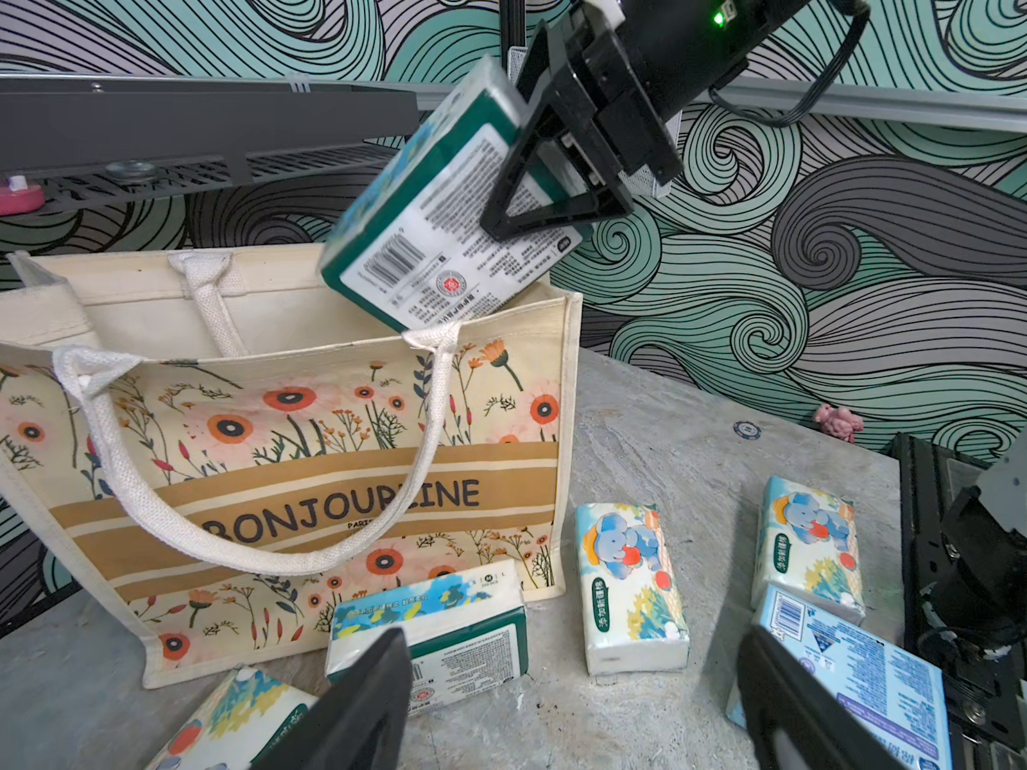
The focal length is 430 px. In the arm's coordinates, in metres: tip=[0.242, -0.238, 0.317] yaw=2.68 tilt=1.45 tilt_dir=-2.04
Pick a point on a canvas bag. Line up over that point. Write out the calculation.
Canvas bag: pixel (300, 467)
Going straight down, the gripper lands: below the image
Offset right in the image ≈ -0.208 m
Offset up in the image ≈ 0.196 m
Image right, in the arm's axes = (cos(yaw), sin(yaw)) = (cos(2.68), sin(2.68)) = (-0.895, 0.445)
Image up, in the arm's axes = (-sin(yaw), cos(yaw)) = (-0.445, -0.895)
Move = offset right × image right + offset up × image up = -0.208 × (-0.895, 0.445) + 0.196 × (-0.445, -0.895) = (0.099, -0.268) m
Goal = tip + move = (0.242, -0.238) + (0.099, -0.268) = (0.341, -0.506) m
Length of the move = √(0.099² + (-0.268)²) = 0.286 m
Already lined up (within 0.02 m)? 0.286 ≥ 0.02, so no
